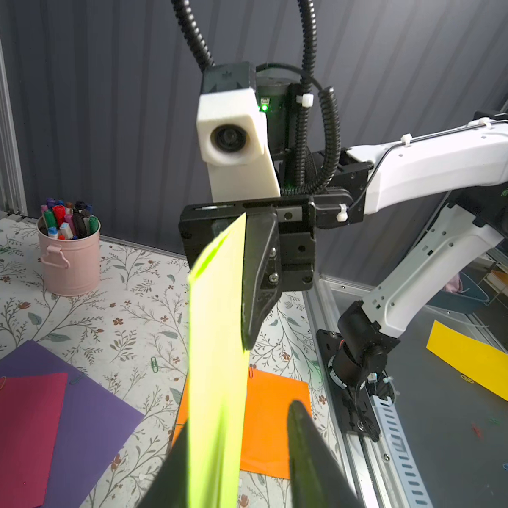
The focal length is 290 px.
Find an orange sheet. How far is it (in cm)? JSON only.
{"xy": [273, 390], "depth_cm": 48.3}
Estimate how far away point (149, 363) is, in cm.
45.8
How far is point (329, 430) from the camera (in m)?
0.454
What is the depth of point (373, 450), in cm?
44.9
